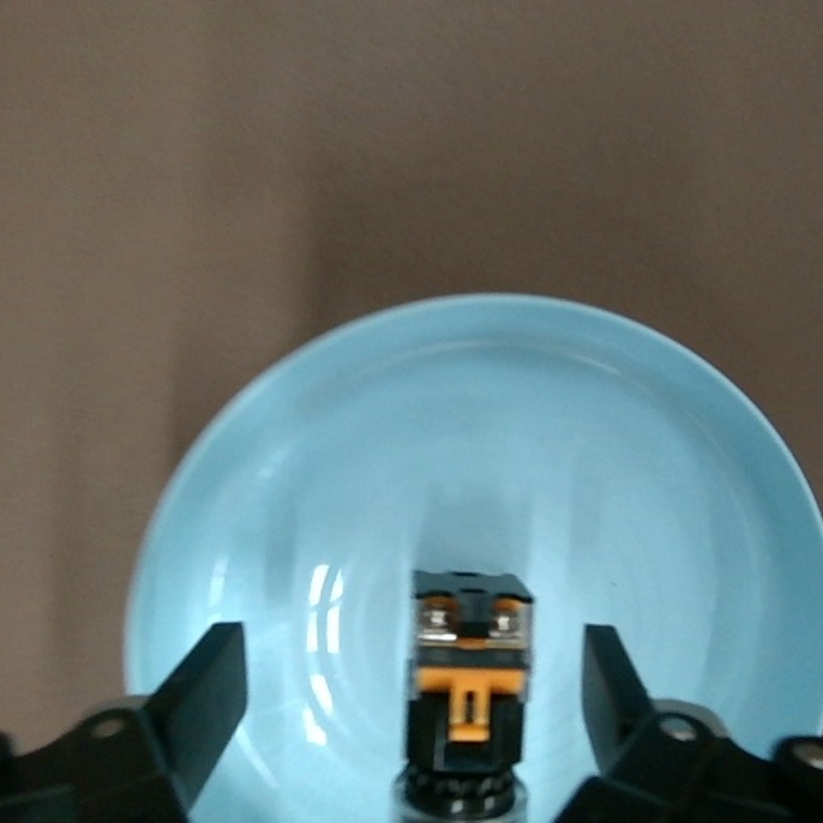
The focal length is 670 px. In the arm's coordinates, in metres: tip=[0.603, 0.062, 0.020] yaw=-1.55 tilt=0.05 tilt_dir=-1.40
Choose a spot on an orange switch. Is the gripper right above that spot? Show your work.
Orange switch: pixel (468, 688)
Going straight down, the gripper lands at: (414, 670)
Gap right in the image ≈ 0.012 m
Gap up in the image ≈ 0.002 m
Image right, in the arm's axes = (cos(yaw), sin(yaw)) = (cos(-1.55), sin(-1.55)) = (0.021, -1.000)
Image up, in the arm's axes = (-sin(yaw), cos(yaw)) = (1.000, 0.021)
Move = gap right × image right + gap up × image up = 0.012 × (0.021, -1.000) + 0.002 × (1.000, 0.021) = (0.002, -0.012) m
Goal = tip + move = (0.603, 0.062) + (0.002, -0.012) = (0.605, 0.050) m
Length of the move = √(0.002² + (-0.012)²) = 0.012 m
Lined up (within 0.02 m)? 0.012 < 0.02, so yes
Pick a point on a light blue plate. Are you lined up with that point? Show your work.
Light blue plate: pixel (640, 482)
Going straight down, the gripper lands at: (414, 670)
Gap right in the image ≈ 0.063 m
Gap up in the image ≈ 0.042 m
Image right, in the arm's axes = (cos(yaw), sin(yaw)) = (cos(-1.55), sin(-1.55)) = (0.021, -1.000)
Image up, in the arm's axes = (-sin(yaw), cos(yaw)) = (1.000, 0.021)
Move = gap right × image right + gap up × image up = 0.063 × (0.021, -1.000) + 0.042 × (1.000, 0.021) = (0.043, -0.062) m
Goal = tip + move = (0.603, 0.062) + (0.043, -0.062) = (0.646, 0.000) m
Length of the move = √(0.043² + (-0.062)²) = 0.075 m
Lined up (within 0.02 m)? 0.075 ≥ 0.02, so no
